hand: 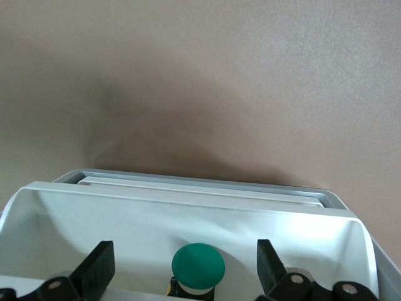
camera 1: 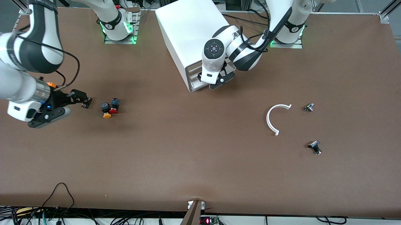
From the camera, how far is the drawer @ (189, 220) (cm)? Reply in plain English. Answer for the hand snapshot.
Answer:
Looks like 17.9 cm.
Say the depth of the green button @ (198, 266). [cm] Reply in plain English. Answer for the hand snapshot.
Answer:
Estimated at 16.7 cm.
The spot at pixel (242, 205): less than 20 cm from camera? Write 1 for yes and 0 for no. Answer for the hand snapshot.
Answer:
1
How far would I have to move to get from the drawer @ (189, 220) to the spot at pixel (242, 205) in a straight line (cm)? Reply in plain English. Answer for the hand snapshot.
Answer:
Approximately 4.1 cm.
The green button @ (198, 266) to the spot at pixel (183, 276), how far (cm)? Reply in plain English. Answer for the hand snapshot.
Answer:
Approximately 1.2 cm.
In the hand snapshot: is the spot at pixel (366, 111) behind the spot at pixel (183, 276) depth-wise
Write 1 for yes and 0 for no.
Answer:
1
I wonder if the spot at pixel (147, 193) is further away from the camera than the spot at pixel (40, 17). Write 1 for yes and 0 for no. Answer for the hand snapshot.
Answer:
0
